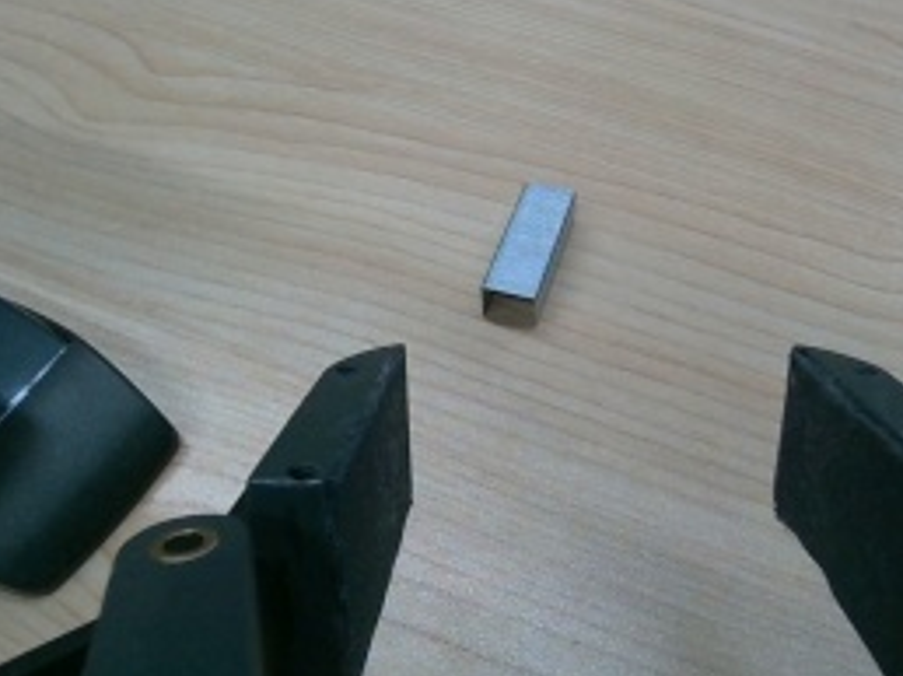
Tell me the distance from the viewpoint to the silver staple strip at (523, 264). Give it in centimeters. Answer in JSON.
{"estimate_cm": 16.7}

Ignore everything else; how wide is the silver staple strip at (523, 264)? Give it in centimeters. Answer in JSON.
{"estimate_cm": 1.3}

